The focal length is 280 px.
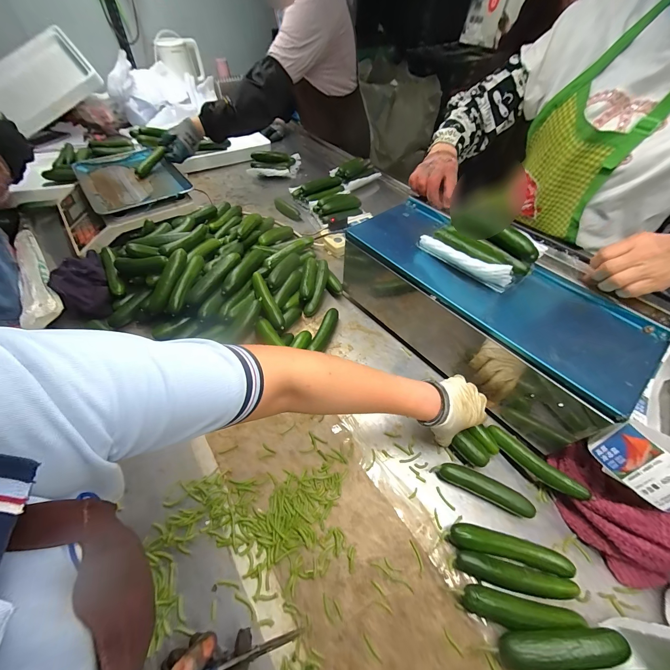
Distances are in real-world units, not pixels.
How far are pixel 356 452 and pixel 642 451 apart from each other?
0.35 metres

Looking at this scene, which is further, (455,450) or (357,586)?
(455,450)

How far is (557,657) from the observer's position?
29.9cm

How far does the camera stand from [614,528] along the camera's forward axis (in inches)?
14.07

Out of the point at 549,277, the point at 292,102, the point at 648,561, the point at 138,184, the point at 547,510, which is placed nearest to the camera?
the point at 648,561

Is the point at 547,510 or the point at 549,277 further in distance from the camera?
the point at 549,277

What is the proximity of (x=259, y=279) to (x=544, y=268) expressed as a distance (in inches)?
20.30

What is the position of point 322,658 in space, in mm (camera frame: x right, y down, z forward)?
(-14, 363, 319)

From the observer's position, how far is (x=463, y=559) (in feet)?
1.18

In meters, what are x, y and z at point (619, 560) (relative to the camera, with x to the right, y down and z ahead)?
(0.370, 0.293, 0.369)

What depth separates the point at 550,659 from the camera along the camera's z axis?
30.0cm

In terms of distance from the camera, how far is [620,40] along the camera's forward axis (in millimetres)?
484

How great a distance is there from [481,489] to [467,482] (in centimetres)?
2.0

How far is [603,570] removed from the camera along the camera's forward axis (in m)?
0.38

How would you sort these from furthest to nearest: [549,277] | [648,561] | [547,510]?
[549,277]
[547,510]
[648,561]

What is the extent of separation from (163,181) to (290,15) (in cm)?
55.7

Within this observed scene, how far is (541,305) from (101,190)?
1.07 m

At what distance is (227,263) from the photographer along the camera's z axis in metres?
0.57

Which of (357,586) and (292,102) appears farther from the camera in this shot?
(292,102)

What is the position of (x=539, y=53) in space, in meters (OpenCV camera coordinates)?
(0.412, -0.568, 0.573)

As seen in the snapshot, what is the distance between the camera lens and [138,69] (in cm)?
117.1

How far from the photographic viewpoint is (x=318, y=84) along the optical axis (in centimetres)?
94.8

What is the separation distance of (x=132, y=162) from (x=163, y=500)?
953 mm
